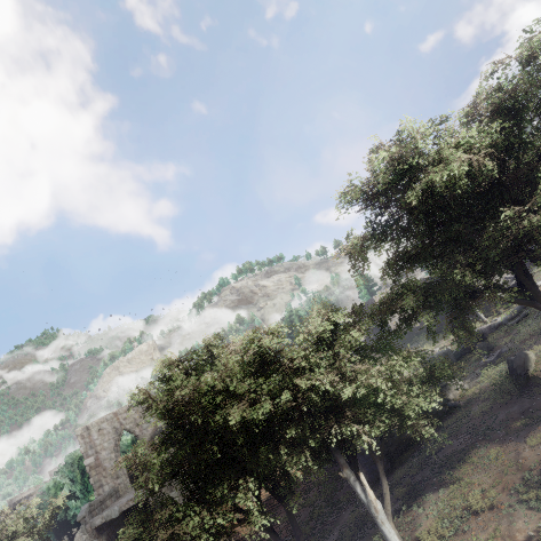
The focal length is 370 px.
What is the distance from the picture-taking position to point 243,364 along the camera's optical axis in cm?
1339

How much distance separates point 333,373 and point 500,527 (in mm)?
6251

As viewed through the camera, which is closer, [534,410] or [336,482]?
[534,410]

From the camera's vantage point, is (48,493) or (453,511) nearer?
(453,511)

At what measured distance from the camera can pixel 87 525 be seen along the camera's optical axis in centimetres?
1837

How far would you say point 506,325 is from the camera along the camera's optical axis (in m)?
28.7

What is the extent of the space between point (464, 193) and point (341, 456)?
10.1 metres

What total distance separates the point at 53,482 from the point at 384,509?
3372cm

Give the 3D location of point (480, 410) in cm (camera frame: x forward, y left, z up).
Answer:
(1752, -959, -647)

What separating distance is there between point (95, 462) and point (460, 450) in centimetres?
2240

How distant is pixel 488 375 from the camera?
2109 centimetres

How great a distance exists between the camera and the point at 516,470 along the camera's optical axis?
1264 centimetres

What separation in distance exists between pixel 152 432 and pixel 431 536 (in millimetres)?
19178

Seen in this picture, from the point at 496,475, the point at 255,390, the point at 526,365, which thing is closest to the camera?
the point at 255,390

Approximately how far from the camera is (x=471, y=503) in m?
12.1

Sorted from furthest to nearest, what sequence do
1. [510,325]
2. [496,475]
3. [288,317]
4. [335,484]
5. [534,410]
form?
[288,317]
[510,325]
[335,484]
[534,410]
[496,475]

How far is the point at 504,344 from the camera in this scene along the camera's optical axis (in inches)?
988

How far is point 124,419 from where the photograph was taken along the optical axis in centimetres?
2538

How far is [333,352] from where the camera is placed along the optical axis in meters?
13.7

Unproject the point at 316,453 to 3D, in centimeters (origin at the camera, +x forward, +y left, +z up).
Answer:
(1171, -139, -583)

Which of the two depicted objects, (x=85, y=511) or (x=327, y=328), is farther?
(x=85, y=511)

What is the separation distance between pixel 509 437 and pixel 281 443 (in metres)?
8.69

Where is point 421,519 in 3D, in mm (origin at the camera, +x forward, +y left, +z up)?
(13112, -5184, -8717)
